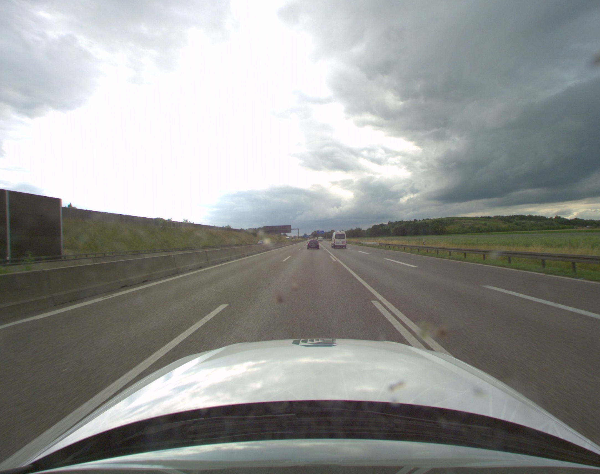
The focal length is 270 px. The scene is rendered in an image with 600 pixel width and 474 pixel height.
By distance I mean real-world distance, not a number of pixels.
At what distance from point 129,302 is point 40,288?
1.87 meters

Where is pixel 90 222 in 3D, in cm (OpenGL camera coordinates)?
(-3480, 234, -4636)

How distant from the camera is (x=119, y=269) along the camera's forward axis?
932cm

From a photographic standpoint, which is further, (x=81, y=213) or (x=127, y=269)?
(x=81, y=213)

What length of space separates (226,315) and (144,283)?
641 cm

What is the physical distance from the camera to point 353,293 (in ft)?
24.7

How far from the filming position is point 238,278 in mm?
11082

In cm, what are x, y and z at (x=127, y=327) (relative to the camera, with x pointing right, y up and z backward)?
(-313, -164, -508)

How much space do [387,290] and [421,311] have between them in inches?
89.9

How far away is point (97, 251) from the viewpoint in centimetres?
3951

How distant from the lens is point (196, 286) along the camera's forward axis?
30.8ft

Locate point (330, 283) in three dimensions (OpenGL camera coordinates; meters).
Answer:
(1.09, -1.60, -9.44)

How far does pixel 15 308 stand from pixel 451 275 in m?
13.3

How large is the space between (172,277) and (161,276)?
521mm

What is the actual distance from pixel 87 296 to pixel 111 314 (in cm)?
257

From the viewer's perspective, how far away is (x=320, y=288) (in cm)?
855

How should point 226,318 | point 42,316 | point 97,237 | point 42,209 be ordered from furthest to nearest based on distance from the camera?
point 97,237, point 42,209, point 42,316, point 226,318

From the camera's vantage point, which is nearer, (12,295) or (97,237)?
(12,295)

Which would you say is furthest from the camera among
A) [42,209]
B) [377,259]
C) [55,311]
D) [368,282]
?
[42,209]

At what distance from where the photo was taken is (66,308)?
681 cm

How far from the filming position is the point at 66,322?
5.67m

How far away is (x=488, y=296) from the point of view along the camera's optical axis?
6837 mm

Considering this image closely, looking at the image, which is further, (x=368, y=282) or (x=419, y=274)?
(x=419, y=274)
